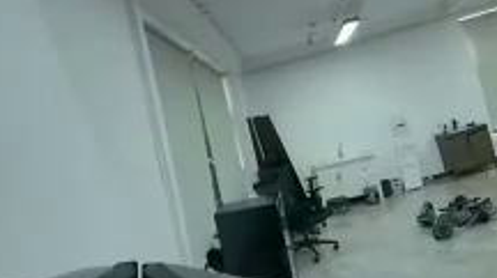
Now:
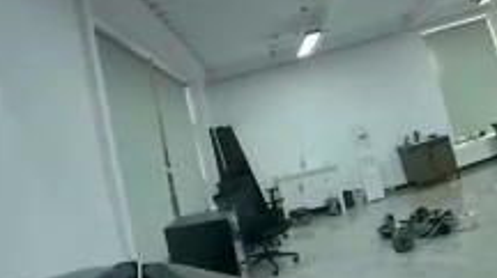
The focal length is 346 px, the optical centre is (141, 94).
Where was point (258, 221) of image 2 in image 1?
[298, 210]
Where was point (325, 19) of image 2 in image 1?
[363, 7]
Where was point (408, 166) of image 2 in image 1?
[446, 155]
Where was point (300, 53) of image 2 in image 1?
[337, 42]
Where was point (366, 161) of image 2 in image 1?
[405, 150]
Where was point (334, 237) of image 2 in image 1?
[373, 226]
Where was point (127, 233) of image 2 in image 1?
[180, 220]
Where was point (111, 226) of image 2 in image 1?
[166, 213]
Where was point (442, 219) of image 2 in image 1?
[481, 207]
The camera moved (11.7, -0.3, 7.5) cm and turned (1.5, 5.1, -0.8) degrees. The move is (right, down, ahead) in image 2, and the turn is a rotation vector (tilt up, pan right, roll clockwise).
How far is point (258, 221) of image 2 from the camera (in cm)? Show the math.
In image 1: (298, 210)
Lens distortion: too large to triangulate
Depth ≈ 385.0 cm
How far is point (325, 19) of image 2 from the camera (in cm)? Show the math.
In image 1: (363, 7)
Lens distortion: too large to triangulate
Depth ≈ 408.5 cm
